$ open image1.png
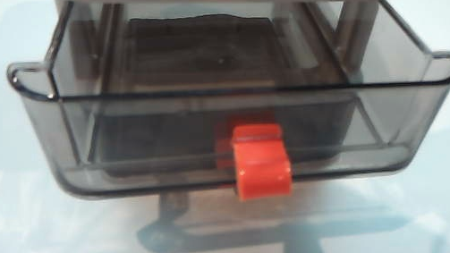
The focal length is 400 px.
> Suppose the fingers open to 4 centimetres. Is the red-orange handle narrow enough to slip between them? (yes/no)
Yes
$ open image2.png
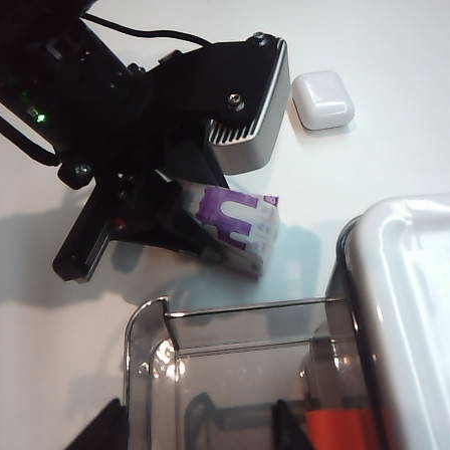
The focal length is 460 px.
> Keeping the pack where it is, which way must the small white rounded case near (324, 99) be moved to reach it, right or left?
Left
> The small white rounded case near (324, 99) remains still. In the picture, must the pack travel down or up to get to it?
Up
